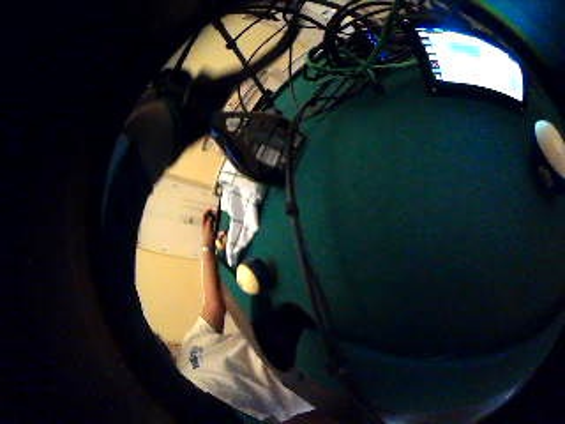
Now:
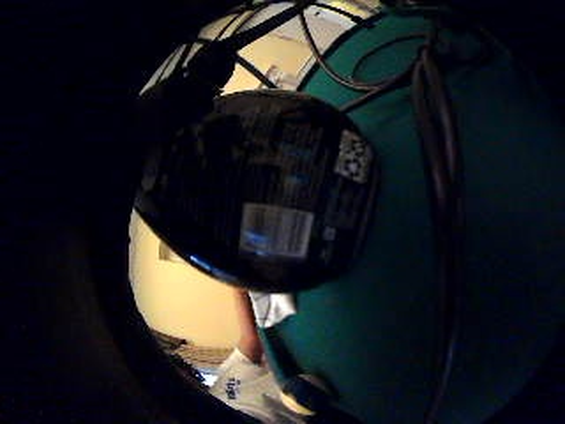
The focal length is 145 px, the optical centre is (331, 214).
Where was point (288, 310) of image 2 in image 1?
[254, 227]
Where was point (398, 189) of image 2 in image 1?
[309, 148]
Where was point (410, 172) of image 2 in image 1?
[314, 142]
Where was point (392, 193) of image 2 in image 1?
[307, 149]
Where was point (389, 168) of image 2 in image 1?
[309, 142]
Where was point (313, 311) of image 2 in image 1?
[269, 216]
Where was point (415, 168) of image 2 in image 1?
[315, 140]
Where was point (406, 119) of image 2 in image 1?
[320, 124]
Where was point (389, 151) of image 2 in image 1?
[310, 136]
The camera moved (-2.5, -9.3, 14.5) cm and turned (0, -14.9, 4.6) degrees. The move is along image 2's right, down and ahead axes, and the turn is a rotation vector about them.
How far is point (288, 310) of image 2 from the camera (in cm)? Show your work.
Same point in image 1: (254, 227)
Lens distortion: too large to triangulate
Estimated depth ≈ 15.9 cm
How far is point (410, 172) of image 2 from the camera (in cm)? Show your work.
Same point in image 1: (314, 142)
Lens distortion: too large to triangulate
Estimated depth ≈ 7.1 cm
